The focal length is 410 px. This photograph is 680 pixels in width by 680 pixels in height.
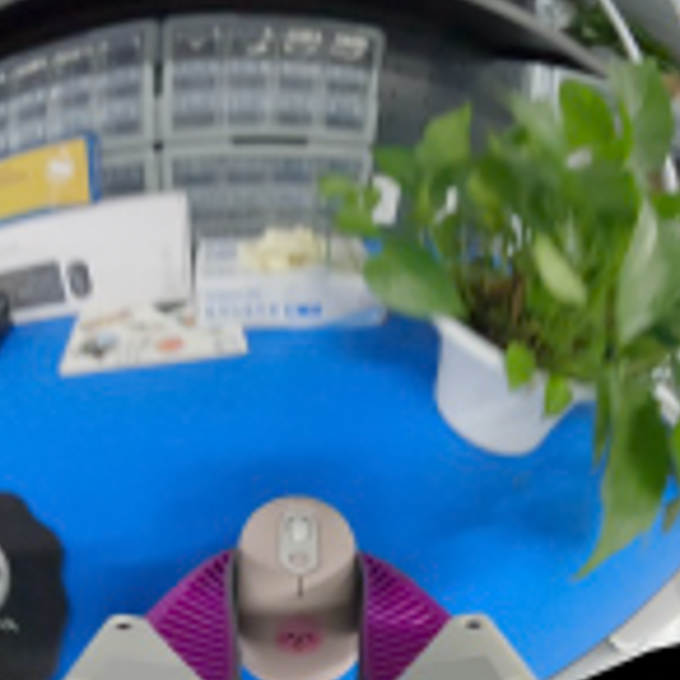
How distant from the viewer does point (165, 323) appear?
0.456 metres

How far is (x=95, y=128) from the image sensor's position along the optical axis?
39.9 centimetres

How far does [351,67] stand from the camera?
457mm

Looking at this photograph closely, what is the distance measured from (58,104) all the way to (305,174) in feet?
1.177

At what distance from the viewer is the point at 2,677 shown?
0.355 ft

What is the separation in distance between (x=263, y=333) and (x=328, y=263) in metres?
0.114

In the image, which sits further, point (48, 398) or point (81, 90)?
point (81, 90)

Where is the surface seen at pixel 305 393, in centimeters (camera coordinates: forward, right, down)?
(38.6, -3.3, 5.1)

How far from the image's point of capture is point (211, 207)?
1.704ft

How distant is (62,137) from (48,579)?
20.03 inches

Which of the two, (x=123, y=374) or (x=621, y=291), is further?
(x=123, y=374)

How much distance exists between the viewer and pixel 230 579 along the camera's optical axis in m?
0.109

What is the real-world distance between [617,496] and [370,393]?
285mm

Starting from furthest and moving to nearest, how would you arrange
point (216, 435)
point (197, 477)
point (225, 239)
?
point (225, 239) > point (216, 435) > point (197, 477)

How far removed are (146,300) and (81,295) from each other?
0.090m

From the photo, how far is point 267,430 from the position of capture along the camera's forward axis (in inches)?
13.30

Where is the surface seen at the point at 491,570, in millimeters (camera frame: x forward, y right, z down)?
(248, 117, 161)

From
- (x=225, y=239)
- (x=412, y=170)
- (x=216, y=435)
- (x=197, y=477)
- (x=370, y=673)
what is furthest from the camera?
(x=225, y=239)

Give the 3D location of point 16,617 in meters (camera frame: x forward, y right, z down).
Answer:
(0.150, -0.208, 0.174)

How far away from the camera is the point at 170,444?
308mm

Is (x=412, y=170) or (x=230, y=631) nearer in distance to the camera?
(x=230, y=631)

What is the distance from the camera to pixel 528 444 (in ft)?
1.125

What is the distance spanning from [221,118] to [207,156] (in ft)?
0.180
